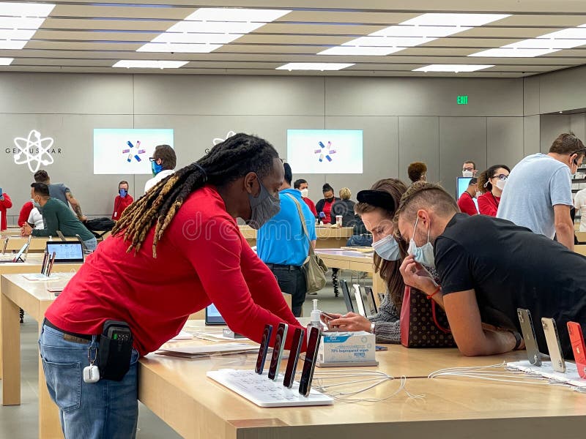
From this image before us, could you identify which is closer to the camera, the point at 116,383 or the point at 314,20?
the point at 116,383

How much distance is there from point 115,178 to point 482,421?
53.4 ft

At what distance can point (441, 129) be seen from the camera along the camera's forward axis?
61.7 ft

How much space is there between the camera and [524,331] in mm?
2240

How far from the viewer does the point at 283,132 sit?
17.9 m

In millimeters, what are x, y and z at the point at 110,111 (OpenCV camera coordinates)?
(-3804, -2258, 17328)

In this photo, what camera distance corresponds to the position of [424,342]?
105 inches

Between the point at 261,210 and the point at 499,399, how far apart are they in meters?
0.91

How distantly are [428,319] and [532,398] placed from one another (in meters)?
0.87

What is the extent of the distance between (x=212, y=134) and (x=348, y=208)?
5.36 meters

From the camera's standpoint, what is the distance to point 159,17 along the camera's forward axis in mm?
12070

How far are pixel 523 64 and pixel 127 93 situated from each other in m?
8.25

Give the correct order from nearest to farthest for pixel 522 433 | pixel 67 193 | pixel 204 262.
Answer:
pixel 522 433, pixel 204 262, pixel 67 193

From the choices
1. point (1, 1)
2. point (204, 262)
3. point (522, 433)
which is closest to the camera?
point (522, 433)

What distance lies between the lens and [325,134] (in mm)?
18109

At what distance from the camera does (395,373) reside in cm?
217

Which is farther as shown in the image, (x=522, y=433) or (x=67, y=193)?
(x=67, y=193)

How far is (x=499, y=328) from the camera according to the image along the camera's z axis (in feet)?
8.59

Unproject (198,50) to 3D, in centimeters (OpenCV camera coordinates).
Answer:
(-170, -303, 1489)

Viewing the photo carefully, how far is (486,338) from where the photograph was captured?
247 centimetres

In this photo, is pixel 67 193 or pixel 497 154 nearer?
pixel 67 193

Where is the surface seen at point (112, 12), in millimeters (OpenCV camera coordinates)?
(-2557, -2930, 11742)

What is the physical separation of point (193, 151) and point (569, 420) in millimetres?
16329
